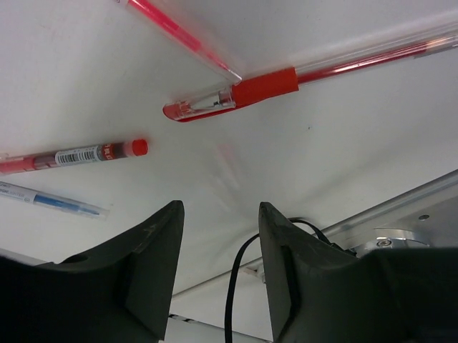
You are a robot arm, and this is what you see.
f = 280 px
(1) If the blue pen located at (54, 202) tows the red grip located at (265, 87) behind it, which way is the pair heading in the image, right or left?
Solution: Left
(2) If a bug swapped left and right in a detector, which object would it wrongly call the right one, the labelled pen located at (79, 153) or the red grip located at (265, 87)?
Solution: The labelled pen
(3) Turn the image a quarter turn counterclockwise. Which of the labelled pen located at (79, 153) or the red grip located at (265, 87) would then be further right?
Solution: The labelled pen
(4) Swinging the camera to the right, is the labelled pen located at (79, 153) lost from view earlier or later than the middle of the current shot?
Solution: Earlier
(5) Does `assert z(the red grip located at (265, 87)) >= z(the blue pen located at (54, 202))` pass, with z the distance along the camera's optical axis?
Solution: No
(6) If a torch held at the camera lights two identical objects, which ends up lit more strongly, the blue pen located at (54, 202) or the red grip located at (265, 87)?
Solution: The red grip
